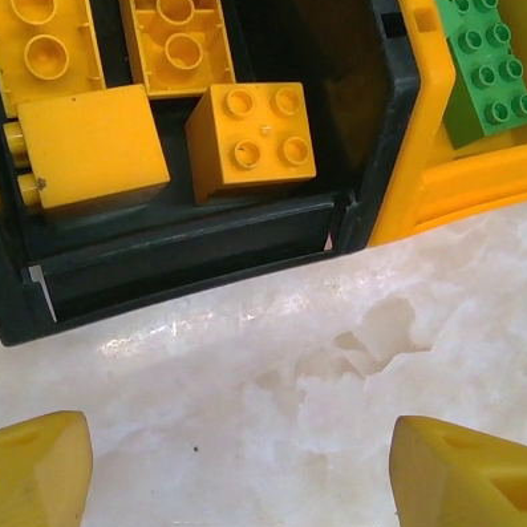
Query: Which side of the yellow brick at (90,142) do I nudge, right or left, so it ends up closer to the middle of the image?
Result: left
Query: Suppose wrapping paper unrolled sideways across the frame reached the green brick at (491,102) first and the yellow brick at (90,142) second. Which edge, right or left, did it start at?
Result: right
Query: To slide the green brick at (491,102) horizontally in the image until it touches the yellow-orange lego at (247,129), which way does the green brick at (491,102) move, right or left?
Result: left
